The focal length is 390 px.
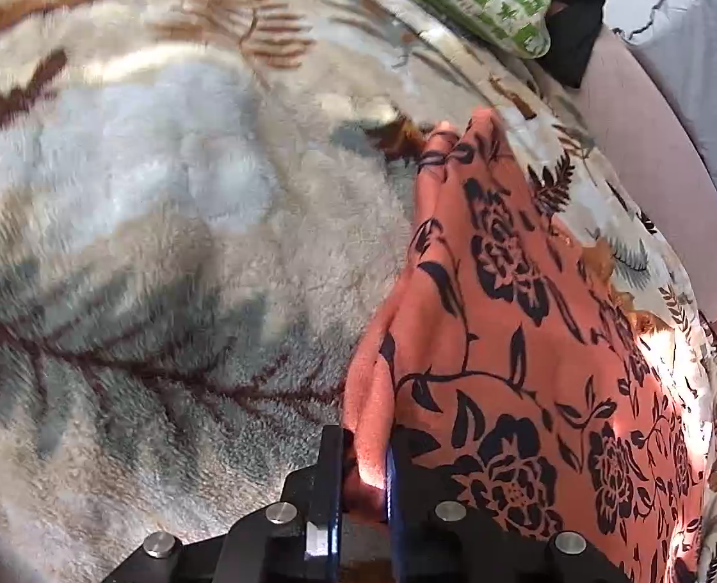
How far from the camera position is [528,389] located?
16.6cm

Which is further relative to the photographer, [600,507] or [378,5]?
[378,5]

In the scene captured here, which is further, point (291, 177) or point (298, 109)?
point (298, 109)

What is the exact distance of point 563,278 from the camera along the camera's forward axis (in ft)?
0.76

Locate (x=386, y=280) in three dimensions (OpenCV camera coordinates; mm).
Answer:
(12, -5, 169)

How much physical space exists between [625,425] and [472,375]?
0.551ft

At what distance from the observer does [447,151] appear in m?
0.21

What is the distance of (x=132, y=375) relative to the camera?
96 mm

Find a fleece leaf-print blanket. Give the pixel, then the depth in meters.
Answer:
(104, 216), 0.108 meters

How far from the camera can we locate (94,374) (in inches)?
3.54

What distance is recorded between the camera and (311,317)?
14.0cm

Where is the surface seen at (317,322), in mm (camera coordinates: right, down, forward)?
(-15, 11, 140)

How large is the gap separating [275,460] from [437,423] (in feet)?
0.19

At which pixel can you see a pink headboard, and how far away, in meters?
[671, 163], 0.506 meters

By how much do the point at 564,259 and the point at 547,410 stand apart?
12.7 cm

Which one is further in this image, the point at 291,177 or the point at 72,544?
the point at 291,177

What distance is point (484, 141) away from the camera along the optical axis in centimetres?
21.5

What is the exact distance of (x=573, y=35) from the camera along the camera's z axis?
1.458 ft

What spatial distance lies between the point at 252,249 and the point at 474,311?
9.4 cm
